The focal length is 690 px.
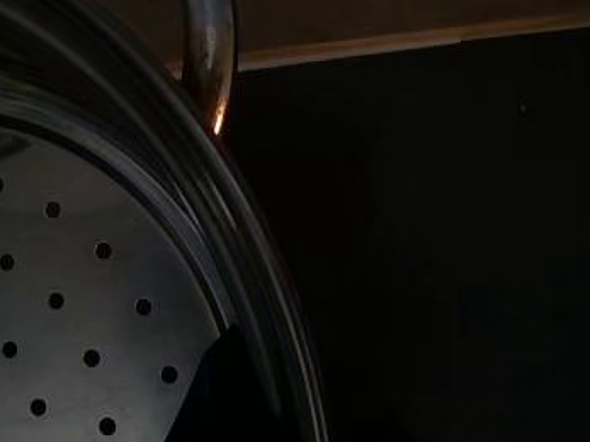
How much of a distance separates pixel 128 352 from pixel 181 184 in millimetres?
96

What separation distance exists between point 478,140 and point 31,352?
31.1cm

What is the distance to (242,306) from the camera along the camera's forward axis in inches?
3.15

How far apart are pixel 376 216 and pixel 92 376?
0.251 metres

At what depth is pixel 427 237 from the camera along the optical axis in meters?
0.393

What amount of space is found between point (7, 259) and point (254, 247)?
124 millimetres

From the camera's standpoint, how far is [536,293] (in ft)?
1.241

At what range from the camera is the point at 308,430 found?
0.245 feet

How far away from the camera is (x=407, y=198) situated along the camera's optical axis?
1.323 ft

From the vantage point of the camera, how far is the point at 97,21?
9.1 cm

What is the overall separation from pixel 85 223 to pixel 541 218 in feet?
0.951

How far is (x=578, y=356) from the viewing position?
365mm

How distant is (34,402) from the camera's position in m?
0.174

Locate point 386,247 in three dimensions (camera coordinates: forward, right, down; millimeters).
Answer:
(390, 50, 15)

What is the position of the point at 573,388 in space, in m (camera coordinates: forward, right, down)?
(0.359, 0.139, 0.084)

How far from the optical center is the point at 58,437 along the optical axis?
6.74 inches

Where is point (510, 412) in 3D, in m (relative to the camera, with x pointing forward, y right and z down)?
(0.353, 0.107, 0.095)
